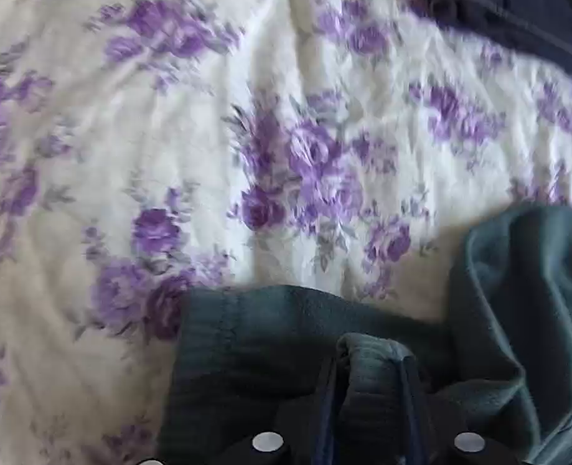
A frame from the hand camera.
Question: What's the distance between pixel (557, 320) and pixel (267, 108) in cm? Just the number.
Answer: 16.5

Question: Pixel (557, 320): more than 30 cm from the lens or not? Yes or no?
Answer: No.

Question: Can you tell me whether pixel (303, 152) or pixel (210, 426) is closer to the camera?
Answer: pixel (210, 426)

